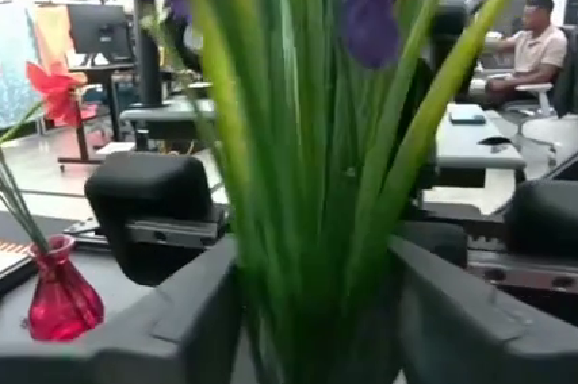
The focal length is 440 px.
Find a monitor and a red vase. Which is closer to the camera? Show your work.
Monitor: pixel (98, 20), depth: about 393.7 cm
Red vase: pixel (68, 311), depth: about 41.0 cm
Depths: 41.0 < 393.7
Closer: red vase
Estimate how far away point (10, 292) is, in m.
0.528
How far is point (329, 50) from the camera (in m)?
0.085
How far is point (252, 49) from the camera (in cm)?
8.1
